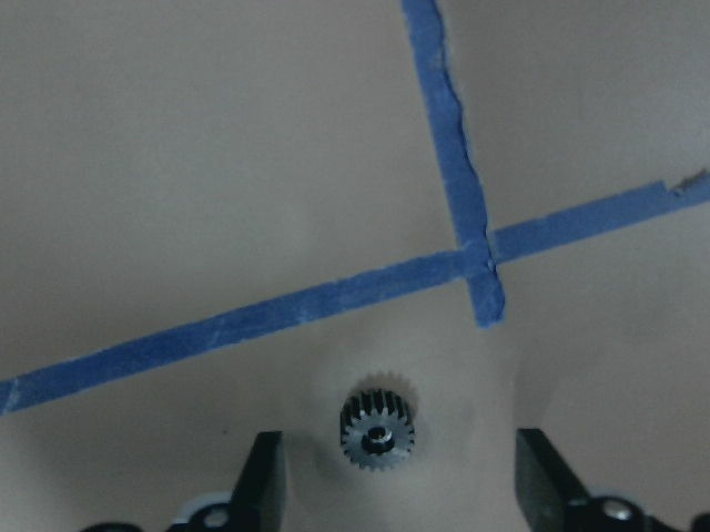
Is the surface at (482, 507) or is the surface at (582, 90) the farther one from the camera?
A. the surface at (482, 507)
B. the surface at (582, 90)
A
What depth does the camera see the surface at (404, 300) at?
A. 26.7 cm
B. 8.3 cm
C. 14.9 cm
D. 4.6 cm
C
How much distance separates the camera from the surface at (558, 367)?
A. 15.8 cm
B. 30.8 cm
A
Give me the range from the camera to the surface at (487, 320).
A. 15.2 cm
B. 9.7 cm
A
